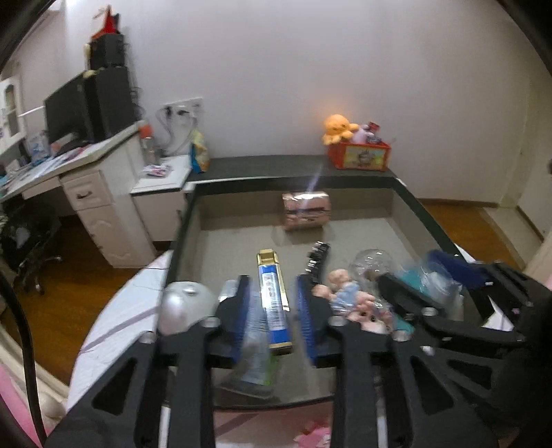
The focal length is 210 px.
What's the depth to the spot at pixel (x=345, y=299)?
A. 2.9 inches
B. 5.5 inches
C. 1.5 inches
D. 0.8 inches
B

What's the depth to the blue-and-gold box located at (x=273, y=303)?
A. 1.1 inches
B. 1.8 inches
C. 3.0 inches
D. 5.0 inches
D

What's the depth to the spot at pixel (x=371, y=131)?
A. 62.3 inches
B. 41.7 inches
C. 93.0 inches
B

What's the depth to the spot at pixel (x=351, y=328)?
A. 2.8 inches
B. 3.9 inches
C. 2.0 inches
A

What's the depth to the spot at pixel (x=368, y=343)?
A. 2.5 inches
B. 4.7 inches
A

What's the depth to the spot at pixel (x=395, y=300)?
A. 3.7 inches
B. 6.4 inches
A

